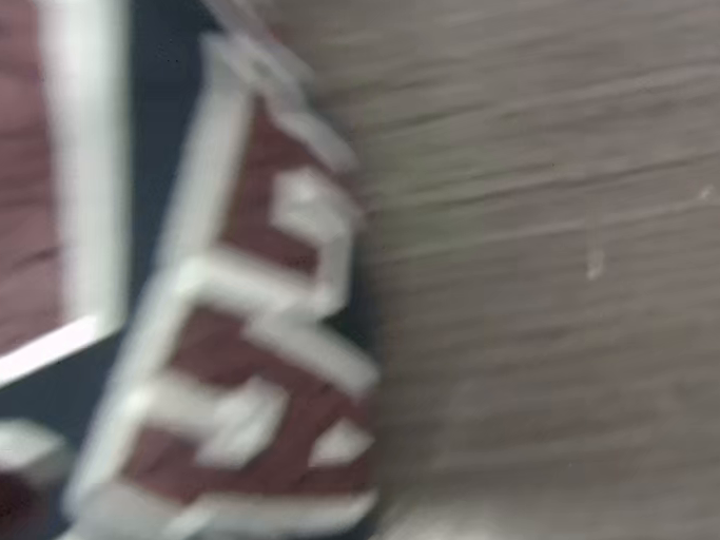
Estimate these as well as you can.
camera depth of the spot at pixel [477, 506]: 10.8 centimeters
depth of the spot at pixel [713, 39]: 8.6 centimeters
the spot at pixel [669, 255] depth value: 9.3 centimeters
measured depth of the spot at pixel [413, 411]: 10.8 centimeters
